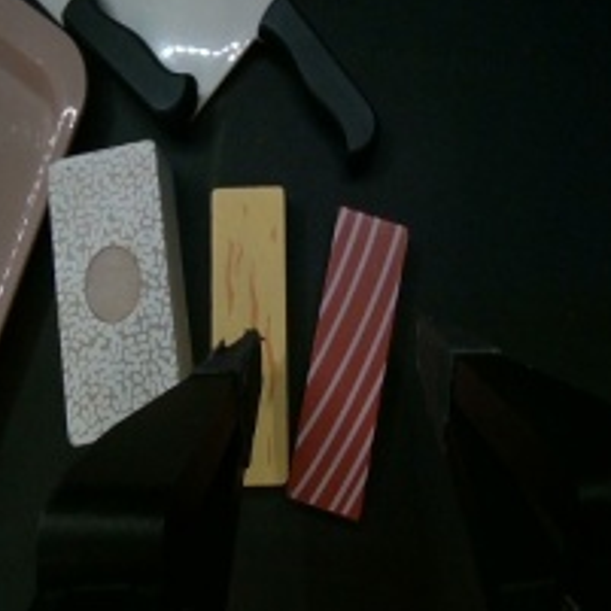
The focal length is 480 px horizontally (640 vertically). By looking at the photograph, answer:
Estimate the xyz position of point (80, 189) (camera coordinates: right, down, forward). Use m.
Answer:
(-0.079, -0.030, 0.168)

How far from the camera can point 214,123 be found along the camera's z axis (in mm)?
189

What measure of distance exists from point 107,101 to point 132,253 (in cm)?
5.8

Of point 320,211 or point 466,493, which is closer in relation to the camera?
point 466,493

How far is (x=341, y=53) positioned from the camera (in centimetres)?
18.9

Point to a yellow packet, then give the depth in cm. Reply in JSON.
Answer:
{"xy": [250, 256], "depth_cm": 17.1}

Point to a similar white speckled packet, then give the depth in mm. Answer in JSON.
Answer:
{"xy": [117, 284], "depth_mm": 165}

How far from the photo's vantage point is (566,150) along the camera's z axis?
183 millimetres

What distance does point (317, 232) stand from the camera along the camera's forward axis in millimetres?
184

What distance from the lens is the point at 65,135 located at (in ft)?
0.58

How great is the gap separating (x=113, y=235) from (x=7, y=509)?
0.09 m

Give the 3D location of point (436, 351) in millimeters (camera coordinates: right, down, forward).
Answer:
(34, 9, 125)

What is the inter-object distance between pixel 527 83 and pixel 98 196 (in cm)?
16.6

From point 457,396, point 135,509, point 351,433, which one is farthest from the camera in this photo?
point 351,433

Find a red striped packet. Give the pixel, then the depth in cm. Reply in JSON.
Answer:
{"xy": [354, 354], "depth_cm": 17.0}

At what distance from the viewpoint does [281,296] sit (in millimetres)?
170

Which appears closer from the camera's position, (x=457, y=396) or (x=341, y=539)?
(x=457, y=396)

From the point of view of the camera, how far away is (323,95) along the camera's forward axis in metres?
0.18

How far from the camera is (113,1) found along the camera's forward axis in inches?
7.50

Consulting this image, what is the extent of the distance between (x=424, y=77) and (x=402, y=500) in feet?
0.40
